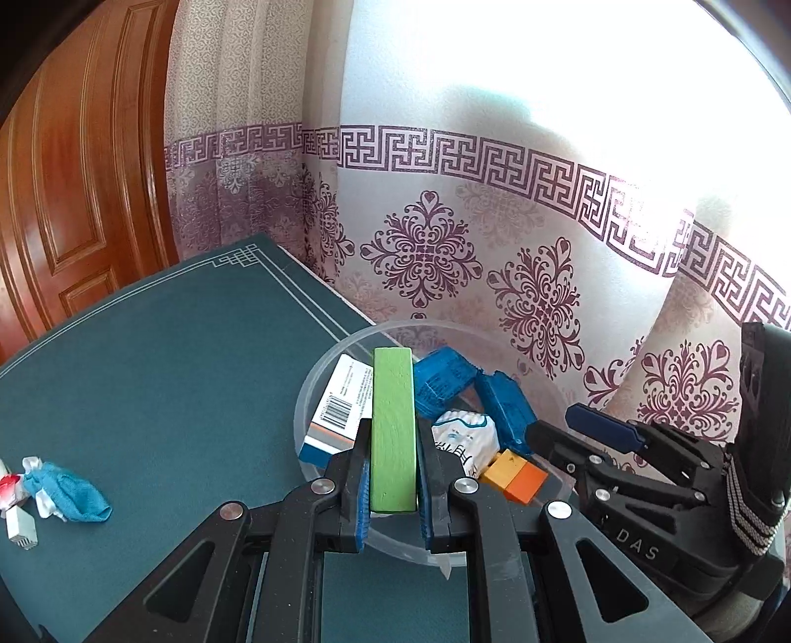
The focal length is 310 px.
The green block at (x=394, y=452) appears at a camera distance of 93 mm.
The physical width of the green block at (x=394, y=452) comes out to 14 mm.
